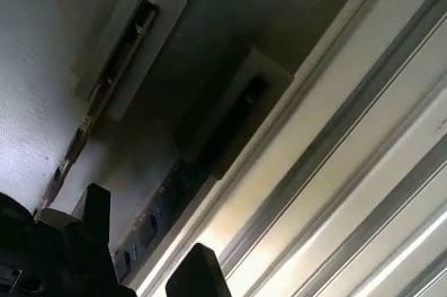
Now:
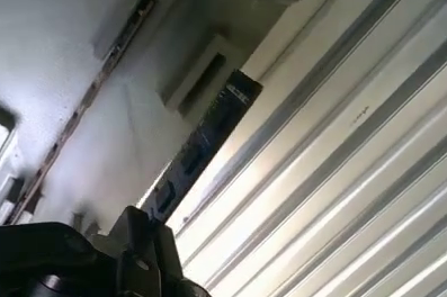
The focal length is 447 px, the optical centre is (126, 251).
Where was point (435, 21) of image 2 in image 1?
out of view
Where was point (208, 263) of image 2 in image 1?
out of view
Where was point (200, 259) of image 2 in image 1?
out of view
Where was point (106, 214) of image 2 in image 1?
hidden
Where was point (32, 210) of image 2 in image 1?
hidden
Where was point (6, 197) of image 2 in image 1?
out of view
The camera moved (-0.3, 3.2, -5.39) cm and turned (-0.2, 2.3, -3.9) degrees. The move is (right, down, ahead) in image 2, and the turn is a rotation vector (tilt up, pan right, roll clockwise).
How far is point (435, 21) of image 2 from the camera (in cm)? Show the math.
Same point in image 1: out of view, so can't triangulate
Depth ~ 19.9 cm
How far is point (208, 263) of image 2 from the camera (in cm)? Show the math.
Same point in image 1: out of view, so can't triangulate
Depth ~ 26.3 cm
